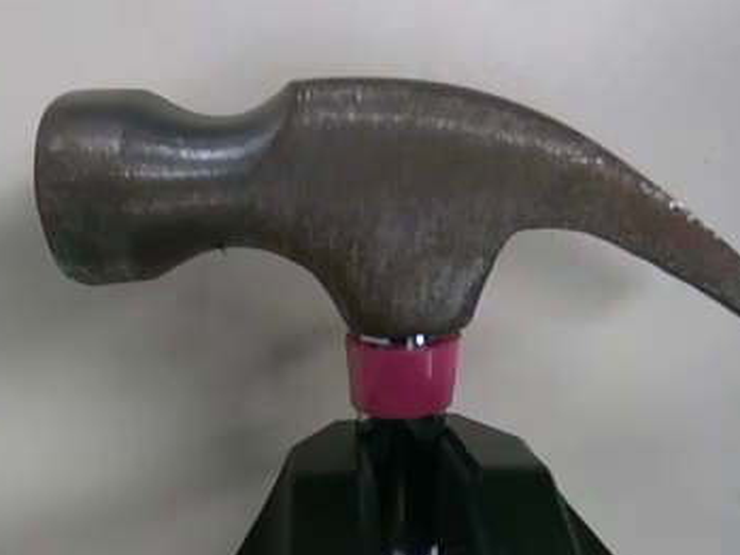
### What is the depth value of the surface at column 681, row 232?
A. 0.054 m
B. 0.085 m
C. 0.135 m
B

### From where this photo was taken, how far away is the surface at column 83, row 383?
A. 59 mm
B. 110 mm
B

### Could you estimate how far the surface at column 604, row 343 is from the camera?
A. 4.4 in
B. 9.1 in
A

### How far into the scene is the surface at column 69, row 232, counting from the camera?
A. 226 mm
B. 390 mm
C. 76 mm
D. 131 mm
C

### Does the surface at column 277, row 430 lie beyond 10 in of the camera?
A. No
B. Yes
A

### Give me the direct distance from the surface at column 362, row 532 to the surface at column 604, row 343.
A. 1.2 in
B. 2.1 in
B

